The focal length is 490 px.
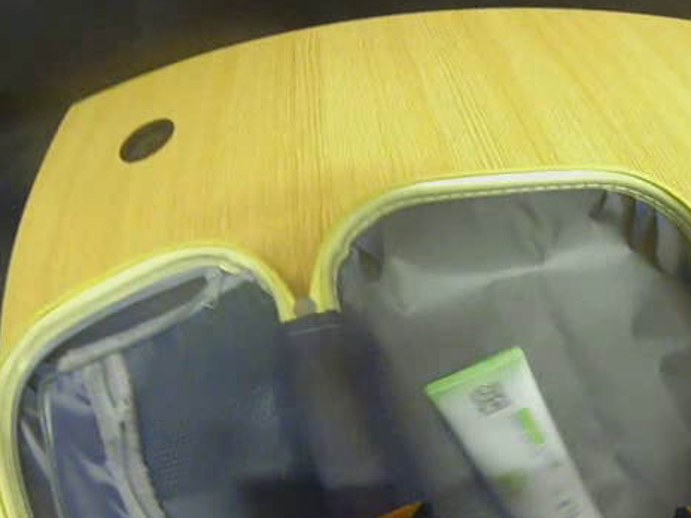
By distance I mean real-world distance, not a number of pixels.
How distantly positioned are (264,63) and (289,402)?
388mm

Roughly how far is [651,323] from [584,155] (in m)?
0.17

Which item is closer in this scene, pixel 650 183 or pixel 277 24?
pixel 650 183

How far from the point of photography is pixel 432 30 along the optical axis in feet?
1.48

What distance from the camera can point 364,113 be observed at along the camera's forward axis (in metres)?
0.39

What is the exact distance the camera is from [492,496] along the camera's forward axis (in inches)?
8.25

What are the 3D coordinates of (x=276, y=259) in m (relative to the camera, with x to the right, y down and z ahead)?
(-0.047, 0.000, 0.322)

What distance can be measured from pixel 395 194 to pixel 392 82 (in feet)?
0.68

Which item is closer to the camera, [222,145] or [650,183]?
[650,183]

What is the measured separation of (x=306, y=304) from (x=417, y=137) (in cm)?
20.3

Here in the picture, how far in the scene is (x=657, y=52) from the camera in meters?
0.41

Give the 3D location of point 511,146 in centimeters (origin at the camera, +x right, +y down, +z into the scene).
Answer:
(12.2, -10.2, 34.9)

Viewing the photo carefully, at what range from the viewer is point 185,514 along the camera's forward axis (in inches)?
8.32

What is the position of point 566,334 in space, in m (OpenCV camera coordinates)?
(0.131, 0.051, 0.259)

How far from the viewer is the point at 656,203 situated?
0.772 ft

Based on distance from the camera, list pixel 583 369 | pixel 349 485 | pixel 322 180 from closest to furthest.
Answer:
1. pixel 349 485
2. pixel 583 369
3. pixel 322 180

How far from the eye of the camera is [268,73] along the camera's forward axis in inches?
17.37

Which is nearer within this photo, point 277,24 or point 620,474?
point 620,474

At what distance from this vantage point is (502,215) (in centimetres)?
26.4

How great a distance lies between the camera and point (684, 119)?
35.1cm

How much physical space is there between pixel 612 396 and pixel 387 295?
15.1 centimetres

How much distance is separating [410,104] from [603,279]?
0.23 m

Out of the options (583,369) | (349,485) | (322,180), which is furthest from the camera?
(322,180)
